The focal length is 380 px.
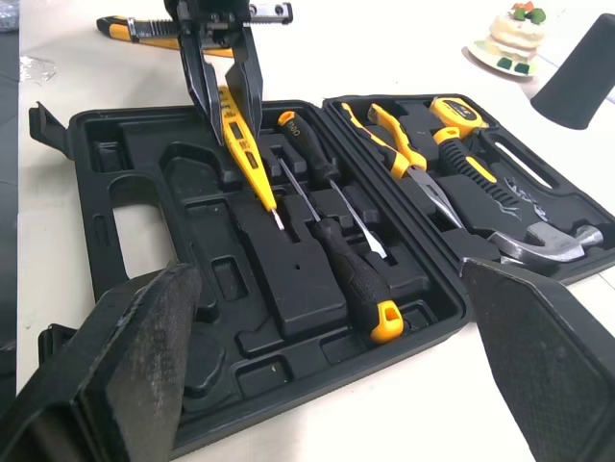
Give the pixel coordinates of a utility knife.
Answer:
(120, 27)

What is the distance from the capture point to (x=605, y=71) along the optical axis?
44.2 cm

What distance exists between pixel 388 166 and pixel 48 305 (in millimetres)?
236

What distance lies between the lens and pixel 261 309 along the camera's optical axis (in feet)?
0.644

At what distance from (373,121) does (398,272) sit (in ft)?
0.599

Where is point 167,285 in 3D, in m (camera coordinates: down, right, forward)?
(0.011, -0.029, 0.078)

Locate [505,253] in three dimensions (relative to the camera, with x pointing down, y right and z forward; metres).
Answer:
(0.014, 0.138, 0.259)

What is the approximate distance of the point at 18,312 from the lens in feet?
0.582

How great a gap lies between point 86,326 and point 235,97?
24.8cm

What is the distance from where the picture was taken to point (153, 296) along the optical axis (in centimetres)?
7.1

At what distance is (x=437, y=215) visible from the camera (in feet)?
0.889

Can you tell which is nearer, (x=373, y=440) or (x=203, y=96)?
(x=373, y=440)

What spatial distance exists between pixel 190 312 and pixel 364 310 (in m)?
0.122

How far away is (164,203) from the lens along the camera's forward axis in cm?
21.9

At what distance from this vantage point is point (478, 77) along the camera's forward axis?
0.531m

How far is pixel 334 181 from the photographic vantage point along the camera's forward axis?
275 millimetres

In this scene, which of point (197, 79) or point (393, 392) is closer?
point (393, 392)

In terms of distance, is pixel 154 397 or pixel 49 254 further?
pixel 49 254
